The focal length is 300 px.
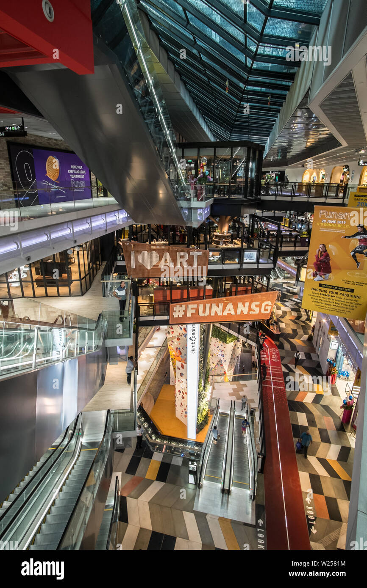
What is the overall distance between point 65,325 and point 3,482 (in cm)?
307

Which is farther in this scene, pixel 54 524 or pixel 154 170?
pixel 154 170

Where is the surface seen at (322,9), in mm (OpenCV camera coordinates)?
(2707, -5551, 5820)

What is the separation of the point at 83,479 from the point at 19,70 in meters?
7.42

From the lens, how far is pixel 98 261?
1675cm

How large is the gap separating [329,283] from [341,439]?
7759 mm

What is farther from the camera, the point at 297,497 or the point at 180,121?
the point at 180,121

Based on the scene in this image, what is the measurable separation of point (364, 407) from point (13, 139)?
12276mm

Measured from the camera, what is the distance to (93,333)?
8.20 m

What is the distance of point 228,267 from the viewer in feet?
45.3

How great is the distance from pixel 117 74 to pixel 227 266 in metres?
10.2

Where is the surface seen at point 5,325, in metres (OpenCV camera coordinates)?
(-2.91, 0.51, 4.88)

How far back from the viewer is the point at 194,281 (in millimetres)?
15078

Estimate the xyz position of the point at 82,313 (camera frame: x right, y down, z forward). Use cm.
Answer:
(-365, 70, 1083)

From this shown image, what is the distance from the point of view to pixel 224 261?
45.0ft

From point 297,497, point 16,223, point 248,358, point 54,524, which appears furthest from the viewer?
point 248,358

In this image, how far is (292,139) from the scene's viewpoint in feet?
44.9

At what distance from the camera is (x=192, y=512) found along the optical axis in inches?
360

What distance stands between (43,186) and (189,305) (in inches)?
226

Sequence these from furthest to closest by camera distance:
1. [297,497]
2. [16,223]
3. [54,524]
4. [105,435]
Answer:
[297,497] > [105,435] > [16,223] > [54,524]

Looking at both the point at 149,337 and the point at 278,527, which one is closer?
the point at 278,527

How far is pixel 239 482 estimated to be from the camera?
10.1 meters

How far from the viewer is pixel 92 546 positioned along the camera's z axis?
5496 mm
